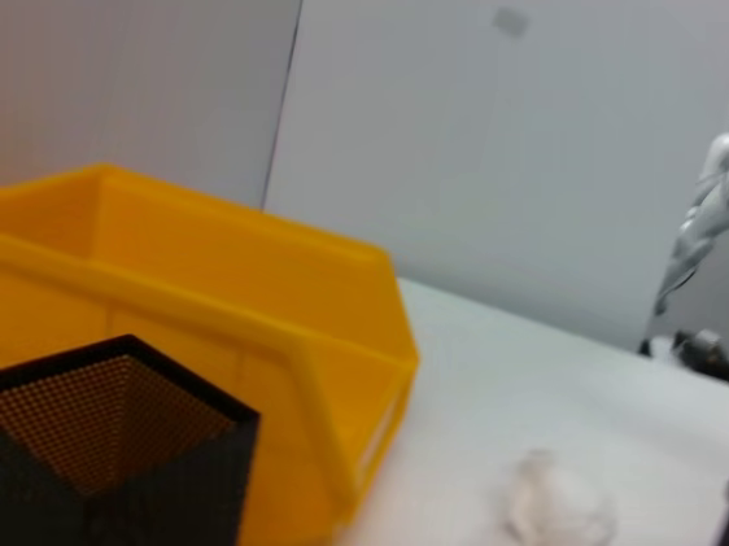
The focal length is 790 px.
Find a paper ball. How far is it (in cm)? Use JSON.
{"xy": [557, 507], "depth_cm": 41.5}
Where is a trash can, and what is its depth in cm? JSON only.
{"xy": [234, 311], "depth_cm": 32.9}
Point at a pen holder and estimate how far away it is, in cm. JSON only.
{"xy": [116, 455], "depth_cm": 32.2}
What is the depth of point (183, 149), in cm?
63.1
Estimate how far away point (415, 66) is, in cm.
75.2
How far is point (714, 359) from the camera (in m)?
2.02
